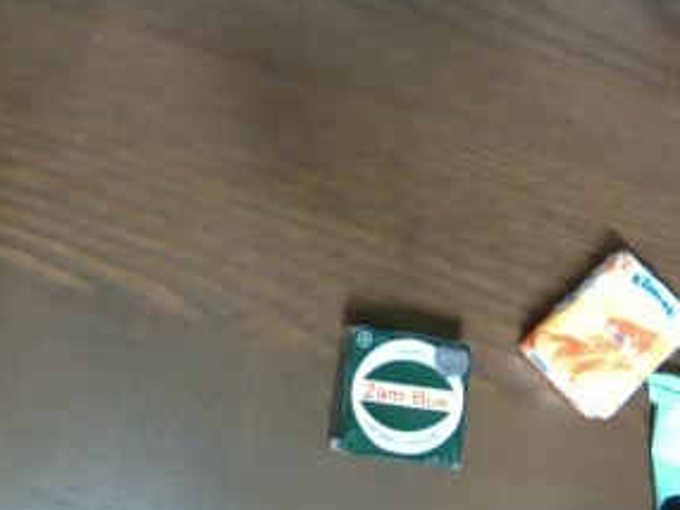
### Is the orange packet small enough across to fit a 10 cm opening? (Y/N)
Y.

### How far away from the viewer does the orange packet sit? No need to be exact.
39 cm.

